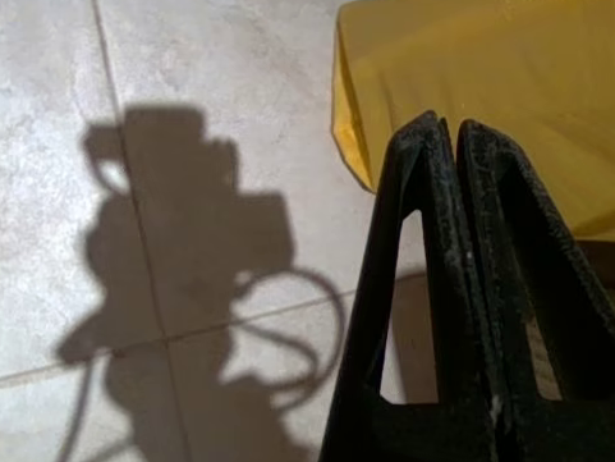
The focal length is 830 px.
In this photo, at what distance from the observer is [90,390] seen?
0.631 metres

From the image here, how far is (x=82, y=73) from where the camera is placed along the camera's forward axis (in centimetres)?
61.6

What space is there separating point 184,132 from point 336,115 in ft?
0.386

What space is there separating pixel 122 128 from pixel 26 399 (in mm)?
205

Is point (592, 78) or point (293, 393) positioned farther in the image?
point (293, 393)

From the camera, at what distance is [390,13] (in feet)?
1.801

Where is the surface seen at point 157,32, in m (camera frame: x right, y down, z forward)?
(-0.111, -0.149, 0.627)

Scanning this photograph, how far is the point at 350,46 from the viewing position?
61.4cm

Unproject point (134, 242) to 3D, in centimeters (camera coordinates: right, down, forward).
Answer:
(-12.7, 0.8, 63.3)

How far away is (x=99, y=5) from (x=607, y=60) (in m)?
0.399

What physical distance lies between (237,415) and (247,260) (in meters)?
0.120

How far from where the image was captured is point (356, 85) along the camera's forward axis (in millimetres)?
609

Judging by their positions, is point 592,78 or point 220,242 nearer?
point 592,78

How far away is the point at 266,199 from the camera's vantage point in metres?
0.656

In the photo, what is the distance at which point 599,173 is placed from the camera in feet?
1.362

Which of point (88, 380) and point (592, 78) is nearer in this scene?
point (592, 78)

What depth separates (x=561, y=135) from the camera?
0.408 m

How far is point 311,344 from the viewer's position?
67.1cm

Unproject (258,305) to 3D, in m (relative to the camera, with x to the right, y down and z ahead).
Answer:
(-0.036, 0.057, 0.658)

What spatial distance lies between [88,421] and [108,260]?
11.8 centimetres

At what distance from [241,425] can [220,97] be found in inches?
9.98
